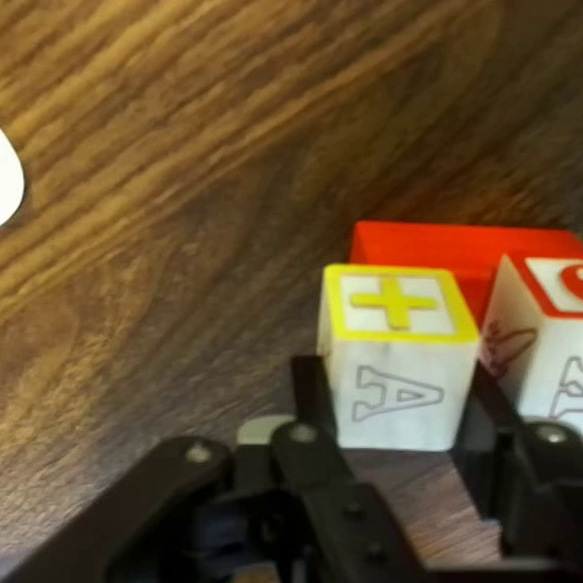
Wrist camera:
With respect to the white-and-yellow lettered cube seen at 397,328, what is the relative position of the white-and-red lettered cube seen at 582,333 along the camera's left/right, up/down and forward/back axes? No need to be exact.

right: 37 mm, down: 1 mm and back: 2 mm

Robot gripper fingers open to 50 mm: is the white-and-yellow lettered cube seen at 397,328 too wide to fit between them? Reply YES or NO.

NO

